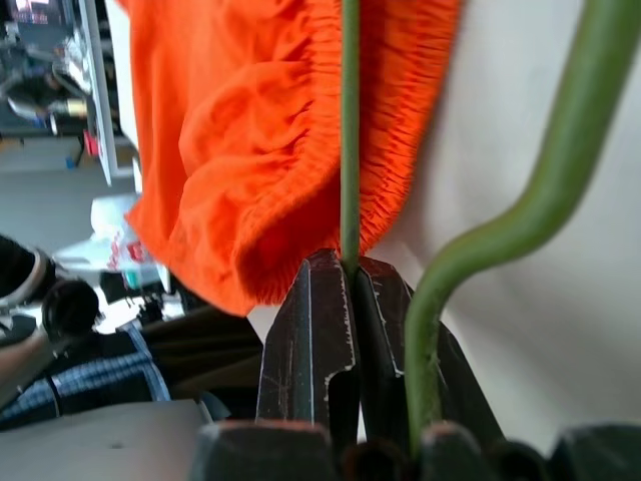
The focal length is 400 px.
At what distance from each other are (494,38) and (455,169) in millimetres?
30

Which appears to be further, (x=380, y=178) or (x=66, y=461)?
(x=66, y=461)

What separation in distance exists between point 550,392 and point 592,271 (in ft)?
0.106

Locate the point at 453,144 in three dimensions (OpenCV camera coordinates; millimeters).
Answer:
(34, -24, 98)

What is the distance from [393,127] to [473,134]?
0.76 inches

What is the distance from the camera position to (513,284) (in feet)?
0.318

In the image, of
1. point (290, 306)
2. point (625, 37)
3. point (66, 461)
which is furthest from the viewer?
point (66, 461)

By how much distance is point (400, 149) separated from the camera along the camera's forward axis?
0.331ft

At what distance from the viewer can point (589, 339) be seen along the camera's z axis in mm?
86

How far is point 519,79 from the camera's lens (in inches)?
3.32

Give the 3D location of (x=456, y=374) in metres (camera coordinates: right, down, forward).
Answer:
(0.021, 0.020, 0.058)

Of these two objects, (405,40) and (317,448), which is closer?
(317,448)

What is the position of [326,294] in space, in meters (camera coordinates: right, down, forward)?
(0.002, 0.009, 0.069)

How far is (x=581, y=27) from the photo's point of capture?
47 millimetres

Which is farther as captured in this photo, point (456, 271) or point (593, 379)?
point (593, 379)

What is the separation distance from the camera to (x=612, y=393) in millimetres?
84

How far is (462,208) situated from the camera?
0.101m

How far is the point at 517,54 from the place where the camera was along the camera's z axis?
0.083 metres

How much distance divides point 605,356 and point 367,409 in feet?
0.190

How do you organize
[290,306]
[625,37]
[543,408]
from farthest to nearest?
[543,408] > [290,306] > [625,37]

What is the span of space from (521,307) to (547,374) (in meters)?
0.017

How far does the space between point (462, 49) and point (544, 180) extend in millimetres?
53

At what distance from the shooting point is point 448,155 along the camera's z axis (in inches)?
3.95
